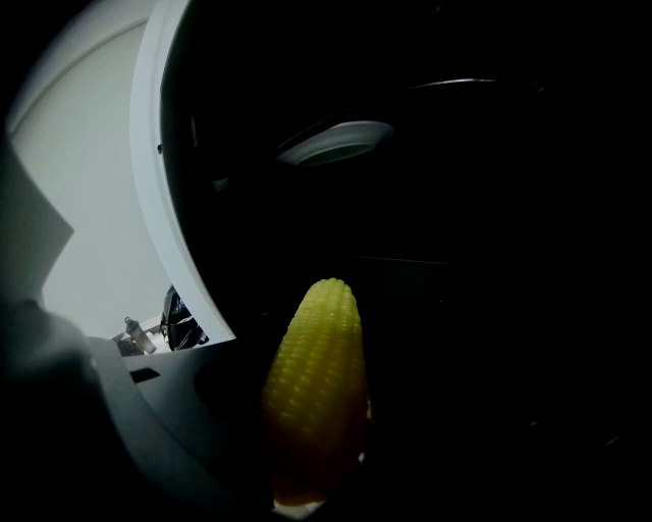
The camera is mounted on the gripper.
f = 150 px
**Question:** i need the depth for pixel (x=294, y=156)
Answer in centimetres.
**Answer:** 18.2 cm

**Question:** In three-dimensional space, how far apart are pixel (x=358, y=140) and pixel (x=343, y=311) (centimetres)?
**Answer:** 18.5 cm

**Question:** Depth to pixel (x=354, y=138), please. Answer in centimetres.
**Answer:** 15.1 cm

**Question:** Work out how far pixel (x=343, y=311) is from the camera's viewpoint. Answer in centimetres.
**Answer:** 10.3 cm

